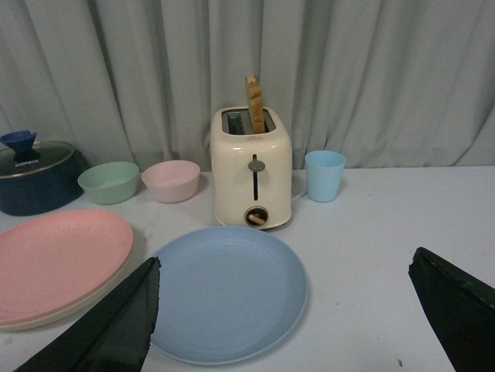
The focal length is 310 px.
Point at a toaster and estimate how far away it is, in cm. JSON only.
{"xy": [234, 180], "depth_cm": 47.1}
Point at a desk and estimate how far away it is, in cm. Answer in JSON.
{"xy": [371, 233], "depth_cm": 52.3}
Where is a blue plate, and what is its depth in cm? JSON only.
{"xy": [225, 291], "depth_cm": 41.5}
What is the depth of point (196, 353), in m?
0.336
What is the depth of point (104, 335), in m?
0.068
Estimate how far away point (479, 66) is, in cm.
59.2
